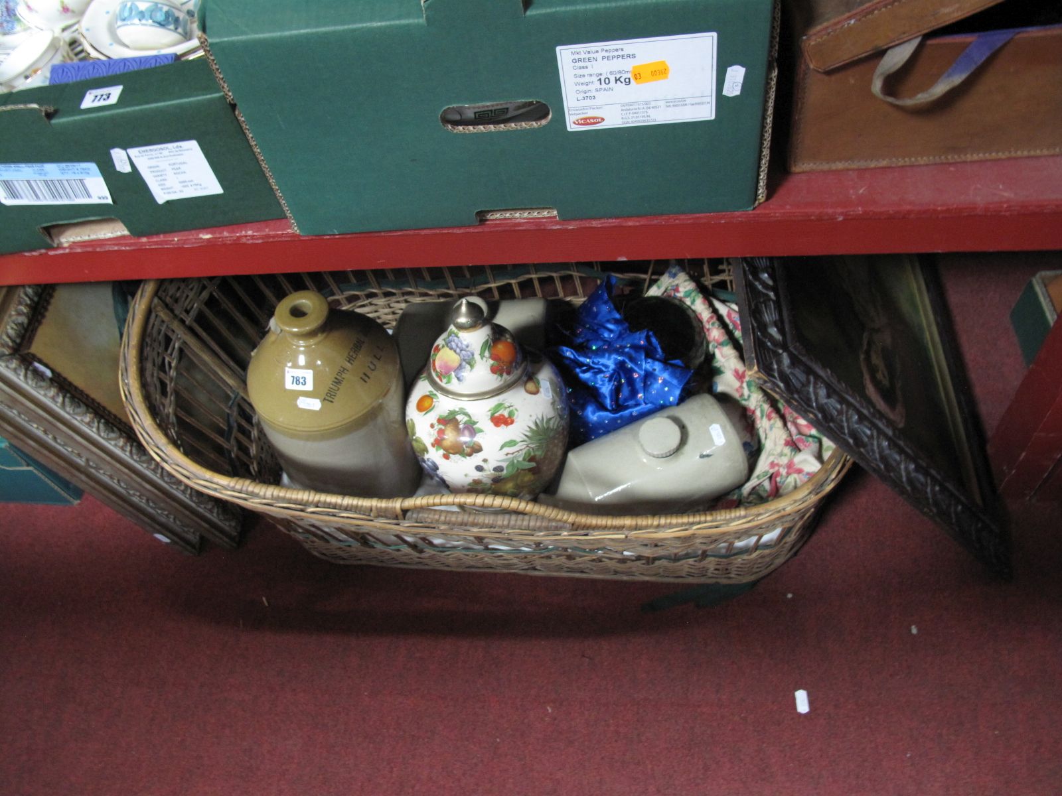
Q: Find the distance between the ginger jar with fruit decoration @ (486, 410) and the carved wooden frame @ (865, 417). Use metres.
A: Roughly 0.39 metres
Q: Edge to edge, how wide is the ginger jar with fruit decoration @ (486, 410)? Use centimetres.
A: Roughly 17 centimetres
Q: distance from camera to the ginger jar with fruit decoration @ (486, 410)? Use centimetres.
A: Roughly 116 centimetres
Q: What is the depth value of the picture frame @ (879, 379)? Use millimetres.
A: Roughly 1256 millimetres
